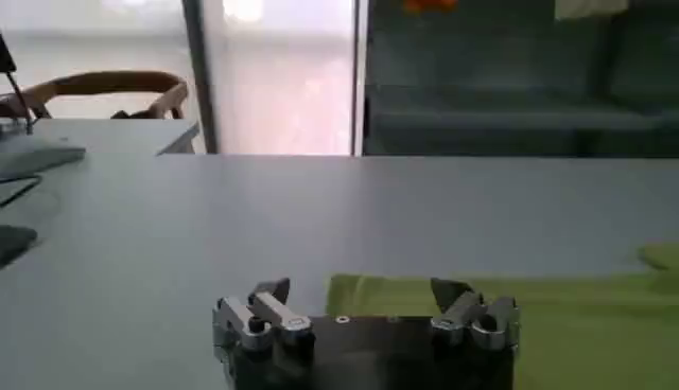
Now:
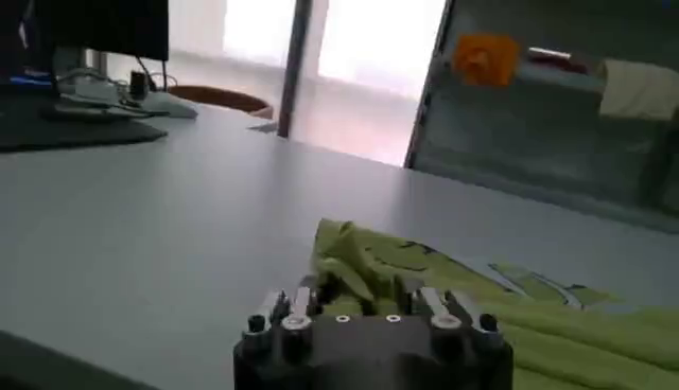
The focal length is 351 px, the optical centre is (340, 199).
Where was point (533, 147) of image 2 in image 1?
[481, 64]
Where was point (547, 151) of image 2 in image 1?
[497, 65]
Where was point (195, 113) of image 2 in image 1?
[80, 150]
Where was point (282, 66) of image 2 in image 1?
[181, 26]
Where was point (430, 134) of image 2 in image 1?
[372, 73]
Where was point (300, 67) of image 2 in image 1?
[203, 18]
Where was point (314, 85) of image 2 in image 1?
[226, 40]
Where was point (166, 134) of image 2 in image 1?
[36, 228]
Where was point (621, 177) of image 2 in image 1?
[570, 77]
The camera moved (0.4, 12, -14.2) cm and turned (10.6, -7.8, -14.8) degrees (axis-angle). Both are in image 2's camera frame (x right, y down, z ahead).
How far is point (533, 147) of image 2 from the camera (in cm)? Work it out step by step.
Match in image 1: (481, 64)
Lens distortion: small
Corrected for the turn = (481, 64) rotated by (-10.6, 7.8, 14.8) degrees = (555, 174)
Parallax in y = 174 - 147 = 27 px
Pixels from centre = 174 - 199 = -25 px
Depth = (focal length * move down - pixels from centre * move ahead) / parallax = (351 * 12 - (-25) * (-14.2)) / 27 = (4212 - 355) / 27 = 3857 / 27 = 142.9 cm
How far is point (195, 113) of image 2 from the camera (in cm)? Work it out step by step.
Match in image 1: (80, 150)
Lens distortion: small
Corrected for the turn = (80, 150) rotated by (-10.6, 7.8, 14.8) degrees = (163, 164)
Parallax in y = 164 - 113 = 51 px
Pixels from centre = 164 - 199 = -35 px
Depth = (focal length * move down - pixels from centre * move ahead) / parallax = (351 * 12 - (-35) * (-14.2)) / 51 = (4212 - 497) / 51 = 3715 / 51 = 72.8 cm
